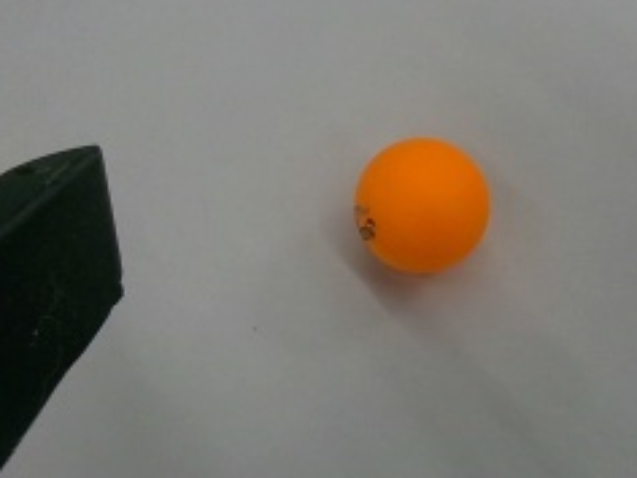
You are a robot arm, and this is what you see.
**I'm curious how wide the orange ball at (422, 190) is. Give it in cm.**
3.9 centimetres

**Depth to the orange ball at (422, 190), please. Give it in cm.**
16.3 centimetres

